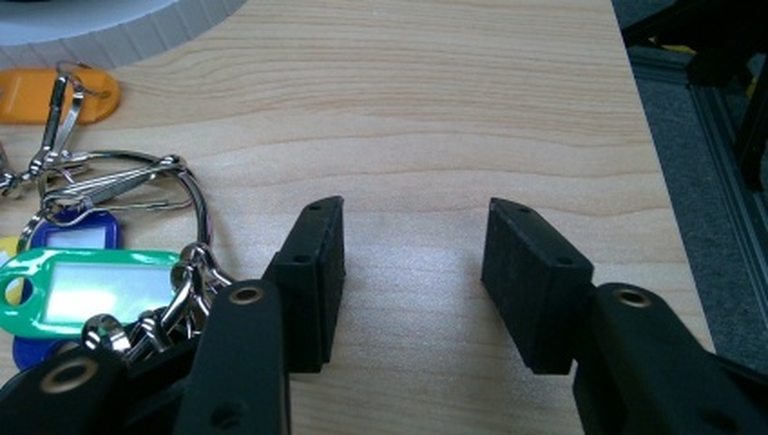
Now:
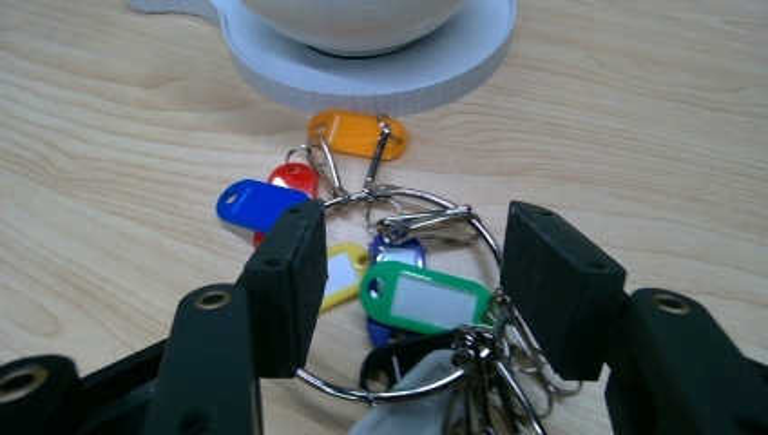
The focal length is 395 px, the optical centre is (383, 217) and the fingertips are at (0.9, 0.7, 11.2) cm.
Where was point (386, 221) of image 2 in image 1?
[50, 197]
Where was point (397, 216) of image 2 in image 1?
[69, 188]
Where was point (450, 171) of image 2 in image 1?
[176, 121]
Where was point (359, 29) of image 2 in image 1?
out of view
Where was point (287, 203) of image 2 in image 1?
out of view
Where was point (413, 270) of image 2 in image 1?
[81, 255]
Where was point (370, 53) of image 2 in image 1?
out of view
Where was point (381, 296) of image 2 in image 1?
[29, 300]
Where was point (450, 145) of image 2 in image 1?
[180, 91]
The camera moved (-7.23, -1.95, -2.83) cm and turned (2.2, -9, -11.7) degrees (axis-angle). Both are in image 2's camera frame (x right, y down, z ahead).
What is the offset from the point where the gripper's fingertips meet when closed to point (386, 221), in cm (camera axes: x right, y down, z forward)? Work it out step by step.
In image 1: (50, 197)
Lens distortion: small
Corrected for the turn = (50, 197) rotated by (-2.2, 9, 11.7) degrees = (153, 160)
Disparity in x = 153 - 386 = -233 px
Pixels from centre = 153 - 383 = -230 px
Depth = (focal length · move right - pixels from centre · move ahead) / disparity = (395 · (-7.23) - (-230) · (-2.83)) / (-233) = (-2855.85 - 650.9) / (-233) = -3506.75 / (-233) = 15.1 cm
Right of the camera = (x - centre x) · depth / focal length = (386 - 383) · 15.1 / 395 = 0.1 cm
Down from the camera = (y - centre y) · depth / focal length = (221 - 217) · 15.1 / 395 = 0.2 cm
From the fingertips = (right, down, depth) - fingertips = (0.1, 0.2, 15.1) - (0.9, 0.7, 11.2) = (-0.8, -0.5, 3.9) cm
Between the fingers? no
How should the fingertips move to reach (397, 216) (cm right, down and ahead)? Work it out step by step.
In image 1: (69, 188)
Lens distortion: small
Corrected for the turn = (69, 188) rotated by (-2.2, 9, 11.7) degrees = (170, 155)
Disparity in x = 170 - 397 = -227 px
Pixels from centre = 170 - 383 = -213 px
Depth = (focal length · move right - pixels from centre · move ahead) / disparity = (395 · (-7.23) - (-213) · (-2.83)) / (-227) = (-2855.85 - 602.79) / (-227) = -3458.64 / (-227) = 15.2 cm
Right of the camera = (x - centre x) · depth / focal length = (397 - 383) · 15.2 / 395 = 0.5 cm
Down from the camera = (y - centre y) · depth / focal length = (216 - 217) · 15.2 / 395 = 0.0 cm
From the fingertips = (right, down, depth) - fingertips = (0.5, 0.0, 15.2) - (0.9, 0.7, 11.2) = (-0.4, -0.7, 4.0) cm
Between the fingers? no
